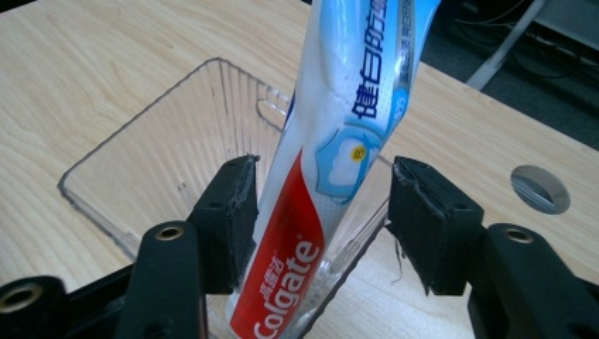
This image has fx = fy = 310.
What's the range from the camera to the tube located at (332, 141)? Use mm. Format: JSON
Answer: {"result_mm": 97}
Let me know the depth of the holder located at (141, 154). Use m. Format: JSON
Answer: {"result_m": 0.150}
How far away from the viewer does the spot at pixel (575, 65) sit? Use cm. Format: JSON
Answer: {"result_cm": 158.2}
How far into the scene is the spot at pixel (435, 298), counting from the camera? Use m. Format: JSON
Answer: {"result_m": 0.209}
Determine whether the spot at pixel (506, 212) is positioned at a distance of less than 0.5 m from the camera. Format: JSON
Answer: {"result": true}
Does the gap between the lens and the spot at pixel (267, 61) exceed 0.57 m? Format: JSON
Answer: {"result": false}
